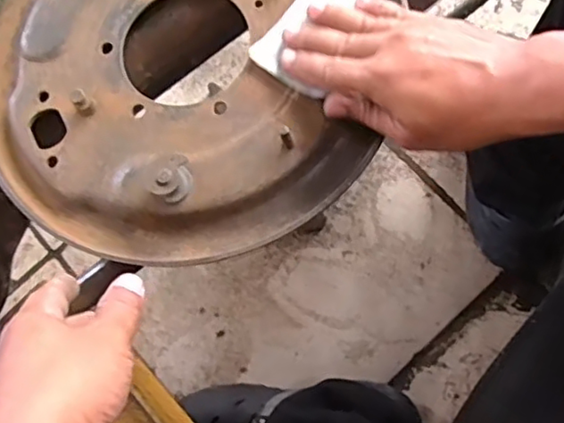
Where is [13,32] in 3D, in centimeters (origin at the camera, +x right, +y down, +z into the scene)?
(-19.7, -13.3, 47.2)

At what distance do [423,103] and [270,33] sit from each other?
130 mm

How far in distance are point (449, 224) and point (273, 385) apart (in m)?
0.280

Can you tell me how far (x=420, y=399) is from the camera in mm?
686

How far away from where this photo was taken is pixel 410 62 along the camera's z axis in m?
0.342

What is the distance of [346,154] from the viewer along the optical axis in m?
0.406

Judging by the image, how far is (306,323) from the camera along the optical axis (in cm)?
72.9

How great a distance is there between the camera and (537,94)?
313mm

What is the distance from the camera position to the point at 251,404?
665 mm

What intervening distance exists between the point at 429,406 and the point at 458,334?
0.087 m

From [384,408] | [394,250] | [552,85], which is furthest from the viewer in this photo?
[394,250]

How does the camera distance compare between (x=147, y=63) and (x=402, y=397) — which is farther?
(x=402, y=397)

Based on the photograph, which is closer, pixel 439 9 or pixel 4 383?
pixel 4 383

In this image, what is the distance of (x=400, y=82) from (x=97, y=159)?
207mm

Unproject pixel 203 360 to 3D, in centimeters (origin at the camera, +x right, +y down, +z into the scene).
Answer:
(-9.1, 17.5, 74.1)

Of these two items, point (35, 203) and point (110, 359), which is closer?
point (110, 359)

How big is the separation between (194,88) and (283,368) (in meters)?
0.368

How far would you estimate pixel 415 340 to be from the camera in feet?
2.312

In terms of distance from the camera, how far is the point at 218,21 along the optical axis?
1.609 feet

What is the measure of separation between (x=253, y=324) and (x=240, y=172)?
0.382m

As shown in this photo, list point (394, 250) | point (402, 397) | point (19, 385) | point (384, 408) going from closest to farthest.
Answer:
1. point (19, 385)
2. point (384, 408)
3. point (402, 397)
4. point (394, 250)

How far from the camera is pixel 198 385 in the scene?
0.735 meters

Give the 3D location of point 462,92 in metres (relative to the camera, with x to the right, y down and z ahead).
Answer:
(0.099, -0.065, 0.331)
